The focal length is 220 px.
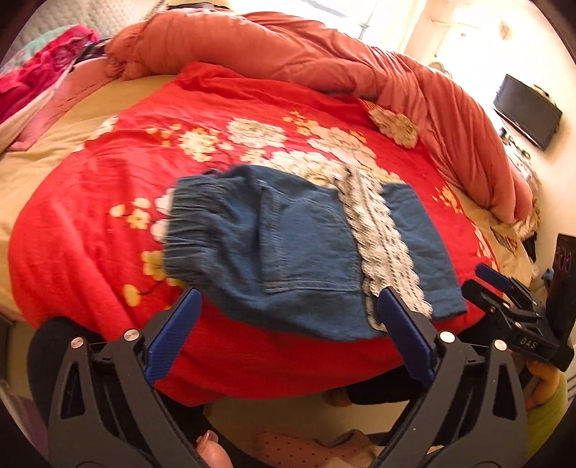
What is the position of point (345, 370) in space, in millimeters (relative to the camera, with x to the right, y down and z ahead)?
(59, 141, 188)

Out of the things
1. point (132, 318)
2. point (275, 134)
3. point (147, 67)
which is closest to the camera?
point (132, 318)

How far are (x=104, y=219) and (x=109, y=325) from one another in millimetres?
106

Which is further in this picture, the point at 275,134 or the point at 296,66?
the point at 296,66

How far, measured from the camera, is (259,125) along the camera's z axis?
0.395 m

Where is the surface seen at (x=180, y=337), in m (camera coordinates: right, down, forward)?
(-0.047, 0.047, 0.082)

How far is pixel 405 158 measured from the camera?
0.515 m

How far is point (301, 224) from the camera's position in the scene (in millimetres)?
202

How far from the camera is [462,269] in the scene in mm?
274

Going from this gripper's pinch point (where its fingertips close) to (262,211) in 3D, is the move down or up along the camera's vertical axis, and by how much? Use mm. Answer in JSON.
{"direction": "up", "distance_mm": 50}

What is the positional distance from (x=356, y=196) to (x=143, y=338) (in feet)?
0.819

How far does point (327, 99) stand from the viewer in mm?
557

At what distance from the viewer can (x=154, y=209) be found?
0.192 m

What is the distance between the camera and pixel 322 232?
0.699ft

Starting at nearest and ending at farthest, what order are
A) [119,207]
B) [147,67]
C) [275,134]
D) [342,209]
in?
[119,207], [342,209], [275,134], [147,67]

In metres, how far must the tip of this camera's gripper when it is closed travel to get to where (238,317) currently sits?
0.045

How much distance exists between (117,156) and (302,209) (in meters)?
0.253

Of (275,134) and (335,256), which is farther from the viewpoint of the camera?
(275,134)

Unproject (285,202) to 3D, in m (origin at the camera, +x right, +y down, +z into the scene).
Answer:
(-0.002, -0.028, 0.213)

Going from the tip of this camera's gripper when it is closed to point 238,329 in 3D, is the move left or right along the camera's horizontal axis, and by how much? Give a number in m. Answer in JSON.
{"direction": "left", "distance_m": 0.037}

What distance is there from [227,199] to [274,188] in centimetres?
5.6

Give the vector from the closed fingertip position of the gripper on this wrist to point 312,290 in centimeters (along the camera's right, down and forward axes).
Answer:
(1.9, 0.9, 3.0)

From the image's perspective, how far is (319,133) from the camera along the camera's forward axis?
17.54 inches

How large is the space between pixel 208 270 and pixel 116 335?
0.094m

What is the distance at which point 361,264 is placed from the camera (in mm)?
208

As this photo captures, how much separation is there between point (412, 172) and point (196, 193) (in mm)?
515
